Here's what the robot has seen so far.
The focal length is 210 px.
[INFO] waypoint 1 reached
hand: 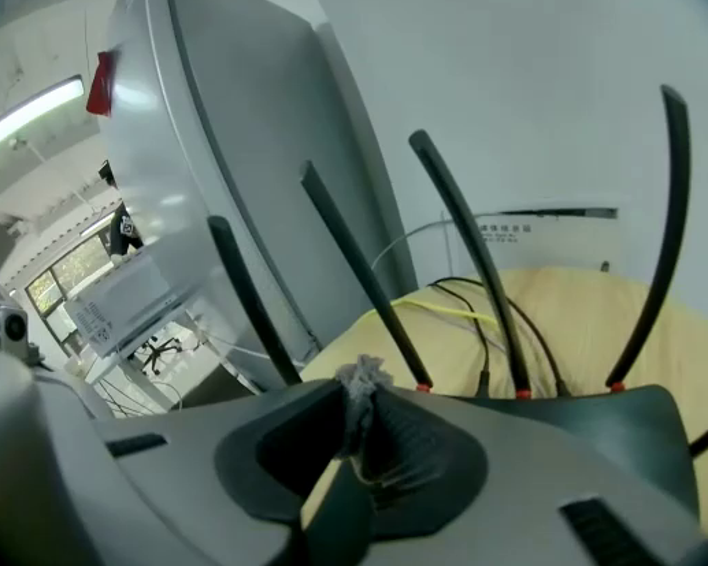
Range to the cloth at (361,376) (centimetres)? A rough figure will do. 10 centimetres
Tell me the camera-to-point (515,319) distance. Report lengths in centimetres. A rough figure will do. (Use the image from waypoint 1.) 22 centimetres
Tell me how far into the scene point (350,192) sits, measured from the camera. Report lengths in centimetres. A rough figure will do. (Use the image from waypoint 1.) 53 centimetres
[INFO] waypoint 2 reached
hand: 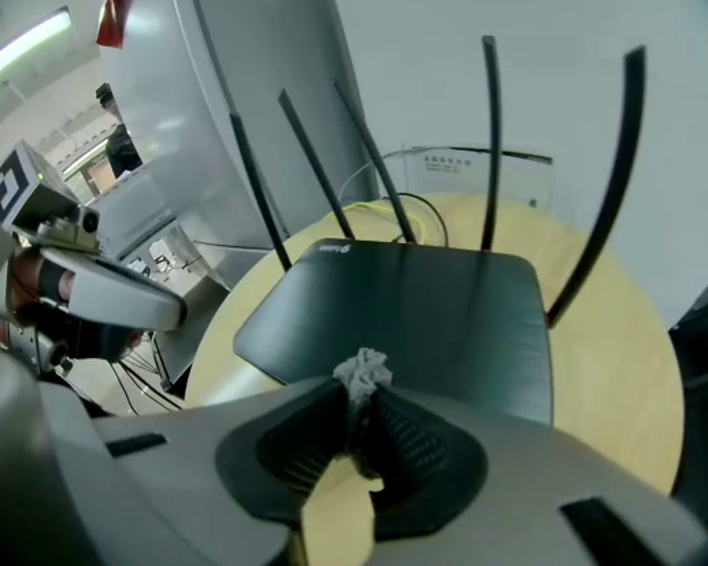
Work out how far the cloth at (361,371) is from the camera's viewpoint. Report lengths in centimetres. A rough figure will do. 11 centimetres
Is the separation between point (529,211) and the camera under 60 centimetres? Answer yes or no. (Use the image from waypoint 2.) Yes
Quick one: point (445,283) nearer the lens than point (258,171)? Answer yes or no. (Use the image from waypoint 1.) No
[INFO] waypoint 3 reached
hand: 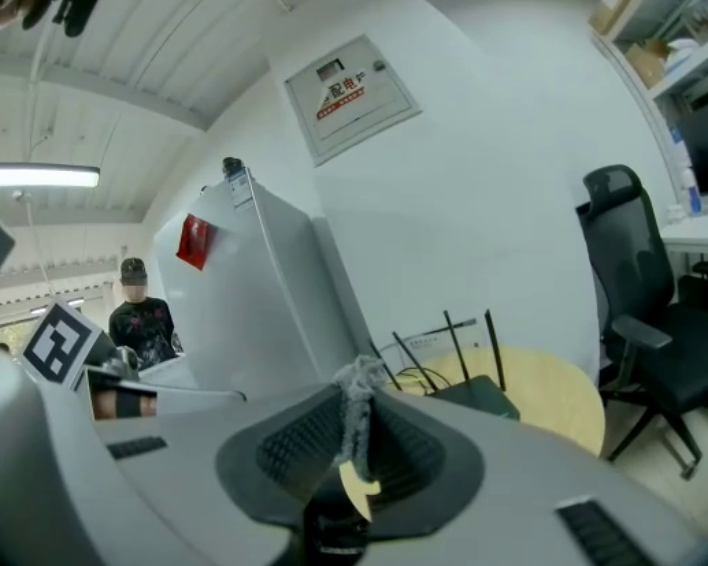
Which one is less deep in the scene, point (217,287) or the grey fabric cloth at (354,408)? The grey fabric cloth at (354,408)
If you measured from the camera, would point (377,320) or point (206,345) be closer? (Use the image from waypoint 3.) Point (206,345)
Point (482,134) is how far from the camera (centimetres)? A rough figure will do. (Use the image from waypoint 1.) 26 centimetres
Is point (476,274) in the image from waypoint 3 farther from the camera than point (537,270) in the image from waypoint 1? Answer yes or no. Yes
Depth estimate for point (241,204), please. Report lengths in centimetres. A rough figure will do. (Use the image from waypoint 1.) 26 centimetres
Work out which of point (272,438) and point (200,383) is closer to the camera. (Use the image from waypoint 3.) Point (272,438)
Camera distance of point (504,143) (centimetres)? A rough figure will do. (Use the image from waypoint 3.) 56 centimetres
